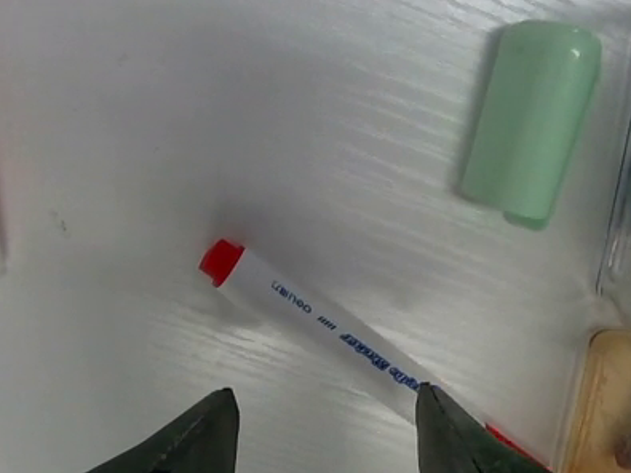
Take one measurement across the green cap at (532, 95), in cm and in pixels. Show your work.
True size ≈ 4.0 cm
Edge pixels: (495, 209), (557, 22)
Size in the image = sqrt((557 - 495)^2 + (209 - 22)^2) = 197 px
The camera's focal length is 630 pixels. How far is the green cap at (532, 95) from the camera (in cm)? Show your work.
Distance = focal length * true size / size in the image = 630 * 4.0 / 197 = 12.8 cm
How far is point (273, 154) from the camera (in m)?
0.154
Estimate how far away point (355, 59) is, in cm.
14.5
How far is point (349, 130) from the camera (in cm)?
15.2
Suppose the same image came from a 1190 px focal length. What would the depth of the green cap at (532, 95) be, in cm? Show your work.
Distance = focal length * true size / size in the image = 1190 * 4.0 / 197 = 24.2 cm
